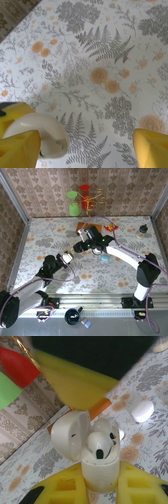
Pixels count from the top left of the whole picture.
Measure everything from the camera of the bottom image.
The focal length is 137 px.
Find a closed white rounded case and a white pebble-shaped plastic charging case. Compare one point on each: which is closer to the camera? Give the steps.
Closed white rounded case: at (142, 410), depth ≈ 31.3 cm
White pebble-shaped plastic charging case: at (99, 470), depth ≈ 6.2 cm
Compare the depths: 6.2 < 31.3
Closer to the camera: white pebble-shaped plastic charging case
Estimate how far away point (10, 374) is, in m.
0.401
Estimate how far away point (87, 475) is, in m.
0.065
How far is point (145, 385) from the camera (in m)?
0.421
